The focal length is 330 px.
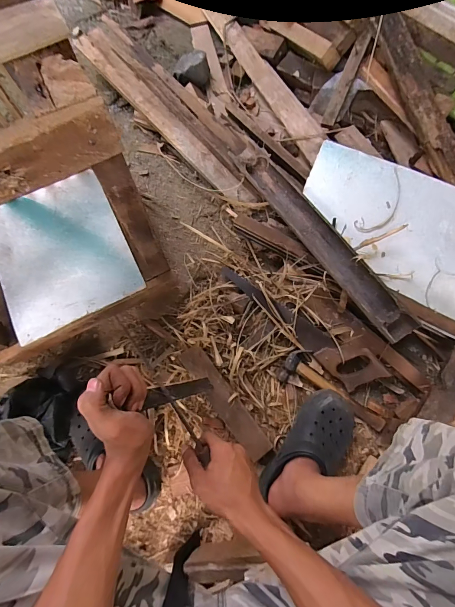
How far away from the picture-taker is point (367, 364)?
0.733 meters

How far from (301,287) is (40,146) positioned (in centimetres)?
56.4

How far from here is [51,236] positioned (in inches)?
29.67

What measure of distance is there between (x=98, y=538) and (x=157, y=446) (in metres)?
0.425

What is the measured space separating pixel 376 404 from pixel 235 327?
357mm

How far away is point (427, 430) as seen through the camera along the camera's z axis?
0.510m

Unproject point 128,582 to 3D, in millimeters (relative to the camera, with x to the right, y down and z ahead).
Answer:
(-108, 304, 359)

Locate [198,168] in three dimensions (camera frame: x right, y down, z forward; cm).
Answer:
(-7.7, -36.2, 88.6)

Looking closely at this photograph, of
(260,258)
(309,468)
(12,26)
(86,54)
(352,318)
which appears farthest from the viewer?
(86,54)

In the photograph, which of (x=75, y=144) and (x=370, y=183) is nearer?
(x=75, y=144)

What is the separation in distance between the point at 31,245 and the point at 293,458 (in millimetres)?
731

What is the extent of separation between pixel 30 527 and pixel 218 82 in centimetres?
112.6

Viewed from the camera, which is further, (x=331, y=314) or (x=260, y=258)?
(x=260, y=258)

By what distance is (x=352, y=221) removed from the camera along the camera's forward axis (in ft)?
2.526

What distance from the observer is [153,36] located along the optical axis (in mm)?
1078

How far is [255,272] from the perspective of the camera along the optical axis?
2.571ft

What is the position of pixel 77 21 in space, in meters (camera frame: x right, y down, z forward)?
(-0.501, -0.945, 1.104)

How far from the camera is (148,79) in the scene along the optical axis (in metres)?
0.921

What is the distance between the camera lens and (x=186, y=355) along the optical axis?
2.551ft

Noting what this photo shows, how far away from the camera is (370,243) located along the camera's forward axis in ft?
2.420

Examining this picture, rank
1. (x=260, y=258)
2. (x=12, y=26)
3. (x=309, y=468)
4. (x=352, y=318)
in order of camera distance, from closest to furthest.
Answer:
1. (x=12, y=26)
2. (x=309, y=468)
3. (x=352, y=318)
4. (x=260, y=258)

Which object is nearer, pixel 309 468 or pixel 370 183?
pixel 309 468

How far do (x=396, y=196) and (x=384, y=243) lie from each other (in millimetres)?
111
